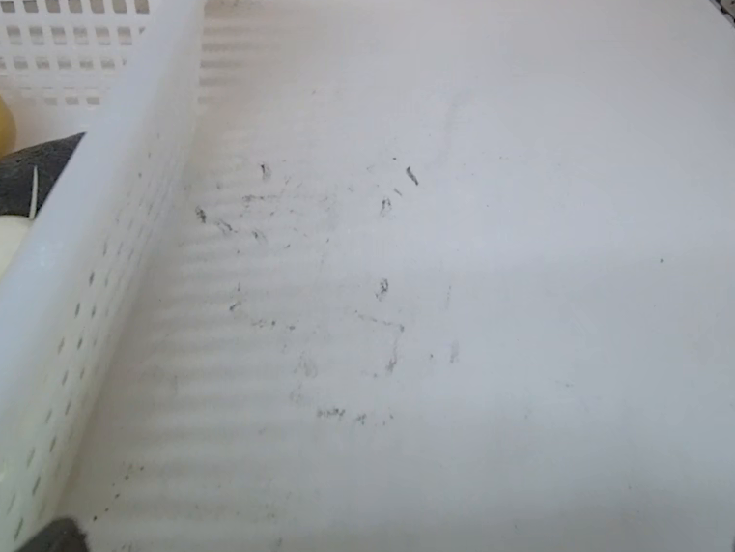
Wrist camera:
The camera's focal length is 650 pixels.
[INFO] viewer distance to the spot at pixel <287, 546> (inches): 7.8
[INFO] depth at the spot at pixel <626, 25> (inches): 15.5
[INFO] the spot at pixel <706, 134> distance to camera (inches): 12.6
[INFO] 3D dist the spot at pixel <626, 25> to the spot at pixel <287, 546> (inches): 13.8
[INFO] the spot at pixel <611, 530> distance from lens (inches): 7.8
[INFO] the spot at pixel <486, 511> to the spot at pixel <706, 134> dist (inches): 8.9
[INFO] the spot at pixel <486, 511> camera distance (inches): 8.0
